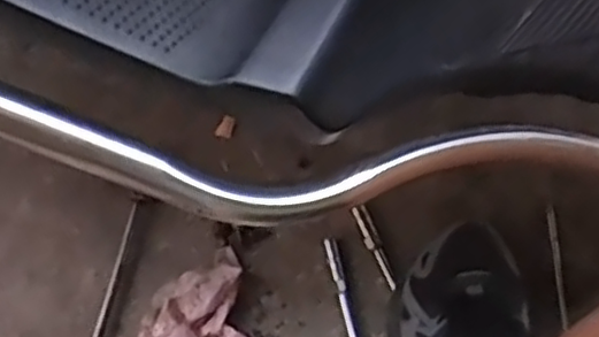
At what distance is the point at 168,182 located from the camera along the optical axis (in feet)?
0.926

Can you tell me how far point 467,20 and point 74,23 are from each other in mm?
152

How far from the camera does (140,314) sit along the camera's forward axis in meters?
0.649

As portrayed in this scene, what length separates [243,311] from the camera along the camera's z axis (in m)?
0.658

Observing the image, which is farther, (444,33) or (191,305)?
(191,305)

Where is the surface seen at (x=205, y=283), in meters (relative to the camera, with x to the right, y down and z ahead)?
(-0.080, 0.098, 0.630)

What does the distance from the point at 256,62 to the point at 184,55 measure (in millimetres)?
25

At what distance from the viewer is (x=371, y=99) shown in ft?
0.896

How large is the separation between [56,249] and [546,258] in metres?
0.446

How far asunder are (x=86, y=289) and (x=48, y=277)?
36 mm

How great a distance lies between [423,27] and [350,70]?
1.69 inches

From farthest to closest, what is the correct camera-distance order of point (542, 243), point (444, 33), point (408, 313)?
point (542, 243) > point (408, 313) > point (444, 33)

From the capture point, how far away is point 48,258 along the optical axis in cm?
66.8

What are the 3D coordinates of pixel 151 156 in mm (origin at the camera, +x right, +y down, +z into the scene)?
(-56, -4, 281)

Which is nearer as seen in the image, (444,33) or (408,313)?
(444,33)

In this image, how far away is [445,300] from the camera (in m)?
0.587

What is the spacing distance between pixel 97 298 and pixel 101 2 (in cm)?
45.8

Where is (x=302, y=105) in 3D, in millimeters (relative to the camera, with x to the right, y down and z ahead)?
(1, -21, 249)

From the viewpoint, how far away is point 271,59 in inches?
9.72

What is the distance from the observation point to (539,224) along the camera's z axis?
688 millimetres

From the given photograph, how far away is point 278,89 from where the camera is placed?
9.62 inches

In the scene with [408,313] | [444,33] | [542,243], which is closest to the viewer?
[444,33]

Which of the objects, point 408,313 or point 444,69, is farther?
point 408,313
